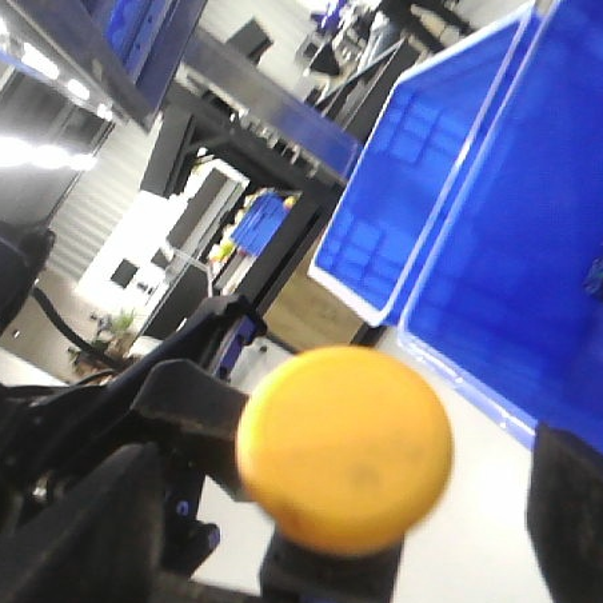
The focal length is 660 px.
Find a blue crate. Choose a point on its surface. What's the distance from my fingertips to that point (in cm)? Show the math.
Where the fingertips would meet: pixel (348, 485), depth ≈ 11.7 cm
Blue crate: pixel (444, 103), depth ≈ 94.0 cm
Forward = object depth − fingertip depth = 94.0 − 11.7 = 82.3 cm
Right of the fingertips ≈ 15.8 cm
Down from the fingertips ≈ -32.0 cm
Straight-line distance = √(forward² + right² + down²) = √(82.3² + 15.8² + (-32.0)²) = 89.7 cm
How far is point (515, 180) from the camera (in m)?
0.551
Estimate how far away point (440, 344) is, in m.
0.555
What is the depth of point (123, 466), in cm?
10.1
